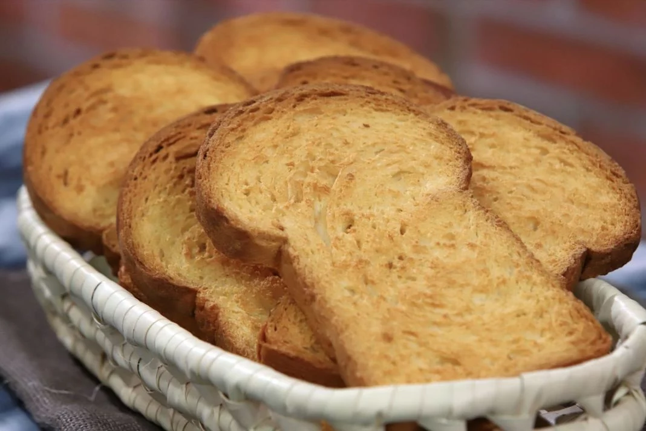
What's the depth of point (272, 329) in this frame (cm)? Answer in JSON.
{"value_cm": 35.9}

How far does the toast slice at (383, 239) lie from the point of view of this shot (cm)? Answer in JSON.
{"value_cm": 36.4}

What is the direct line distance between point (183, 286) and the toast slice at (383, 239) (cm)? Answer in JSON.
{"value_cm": 6.4}

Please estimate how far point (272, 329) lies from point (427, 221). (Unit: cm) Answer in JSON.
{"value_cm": 5.0}

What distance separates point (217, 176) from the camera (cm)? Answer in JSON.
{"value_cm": 38.4}

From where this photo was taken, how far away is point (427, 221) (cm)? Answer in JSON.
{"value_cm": 37.0}

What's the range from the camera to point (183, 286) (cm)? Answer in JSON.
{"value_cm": 39.4}

